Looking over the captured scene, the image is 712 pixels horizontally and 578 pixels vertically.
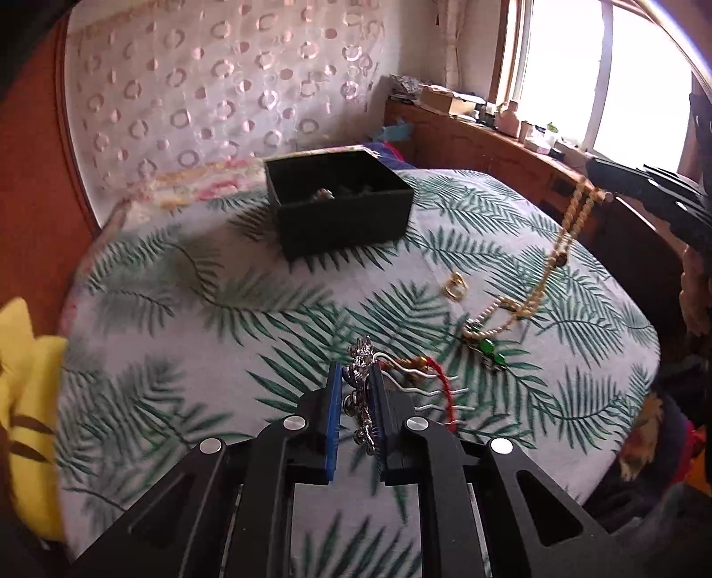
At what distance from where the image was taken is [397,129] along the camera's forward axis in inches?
64.13

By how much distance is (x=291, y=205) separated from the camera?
204 millimetres

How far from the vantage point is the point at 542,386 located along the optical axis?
171 mm

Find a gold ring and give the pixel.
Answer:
(455, 287)

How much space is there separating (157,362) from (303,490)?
0.462ft

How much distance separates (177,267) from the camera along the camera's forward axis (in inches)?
9.18

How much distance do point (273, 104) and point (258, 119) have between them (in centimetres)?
15.7

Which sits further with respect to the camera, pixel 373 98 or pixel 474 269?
pixel 373 98

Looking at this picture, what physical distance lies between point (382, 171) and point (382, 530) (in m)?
0.320

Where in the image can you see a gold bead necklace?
(565, 240)

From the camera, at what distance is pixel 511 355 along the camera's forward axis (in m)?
0.189

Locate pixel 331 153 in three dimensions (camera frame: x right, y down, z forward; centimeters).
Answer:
(-2.9, -18.2, 29.8)

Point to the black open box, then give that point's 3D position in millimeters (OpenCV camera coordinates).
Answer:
[338,209], at (-14, -79, 223)

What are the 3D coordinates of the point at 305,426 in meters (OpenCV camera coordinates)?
(-0.015, 0.037, 0.076)

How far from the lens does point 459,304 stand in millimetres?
223

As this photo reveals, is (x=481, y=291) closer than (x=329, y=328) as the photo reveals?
No

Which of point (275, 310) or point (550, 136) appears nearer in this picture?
point (275, 310)

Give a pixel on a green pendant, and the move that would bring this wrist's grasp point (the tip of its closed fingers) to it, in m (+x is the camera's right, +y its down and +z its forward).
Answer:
(487, 349), offset (0.100, 0.001, 0.058)

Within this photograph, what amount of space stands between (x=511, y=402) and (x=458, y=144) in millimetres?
1718

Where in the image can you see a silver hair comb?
(363, 391)

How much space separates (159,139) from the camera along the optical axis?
129.2 centimetres

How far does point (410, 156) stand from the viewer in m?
1.763
